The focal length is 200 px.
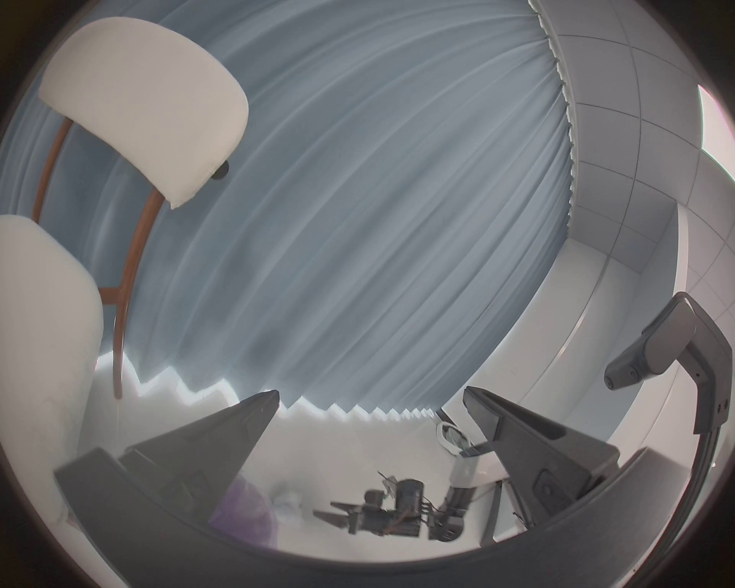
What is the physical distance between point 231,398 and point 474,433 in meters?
2.26

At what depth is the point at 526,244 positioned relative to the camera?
1129 mm

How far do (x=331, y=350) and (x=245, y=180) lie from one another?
668mm

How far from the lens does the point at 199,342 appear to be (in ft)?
1.64

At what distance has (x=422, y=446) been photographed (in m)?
1.24

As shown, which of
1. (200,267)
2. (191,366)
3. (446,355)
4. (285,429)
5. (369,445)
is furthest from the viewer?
(446,355)

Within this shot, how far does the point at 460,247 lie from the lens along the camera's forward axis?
2.610 feet

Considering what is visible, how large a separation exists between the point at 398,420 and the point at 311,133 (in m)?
1.75

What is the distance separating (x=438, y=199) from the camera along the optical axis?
2.248 feet

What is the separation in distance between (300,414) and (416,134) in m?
1.24

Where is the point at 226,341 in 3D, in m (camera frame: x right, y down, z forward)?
(-0.436, 0.140, 0.527)

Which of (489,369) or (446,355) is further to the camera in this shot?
(489,369)

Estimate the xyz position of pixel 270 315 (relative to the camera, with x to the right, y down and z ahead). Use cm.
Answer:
(-32.1, 6.3, 61.5)

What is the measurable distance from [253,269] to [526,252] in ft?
5.34

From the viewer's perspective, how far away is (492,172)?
690 mm

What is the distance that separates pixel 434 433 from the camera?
1556 millimetres

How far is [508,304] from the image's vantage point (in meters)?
1.44

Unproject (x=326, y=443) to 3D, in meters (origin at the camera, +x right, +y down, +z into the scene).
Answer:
(-0.193, 0.698, 0.801)

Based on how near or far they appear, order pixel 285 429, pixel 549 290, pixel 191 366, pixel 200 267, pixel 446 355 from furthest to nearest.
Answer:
pixel 549 290, pixel 446 355, pixel 285 429, pixel 191 366, pixel 200 267

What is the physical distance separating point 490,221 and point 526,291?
124.5cm

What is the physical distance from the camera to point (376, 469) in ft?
2.65

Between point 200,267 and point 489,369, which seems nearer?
point 200,267

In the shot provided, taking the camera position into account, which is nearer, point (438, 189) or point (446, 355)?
point (438, 189)
